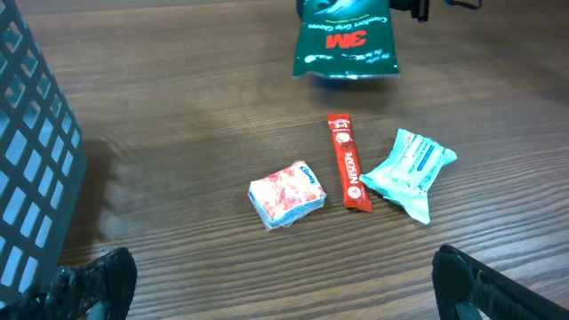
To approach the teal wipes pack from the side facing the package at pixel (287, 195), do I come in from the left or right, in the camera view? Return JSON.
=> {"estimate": "left"}
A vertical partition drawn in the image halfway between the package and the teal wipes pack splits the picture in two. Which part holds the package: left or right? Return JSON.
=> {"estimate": "left"}
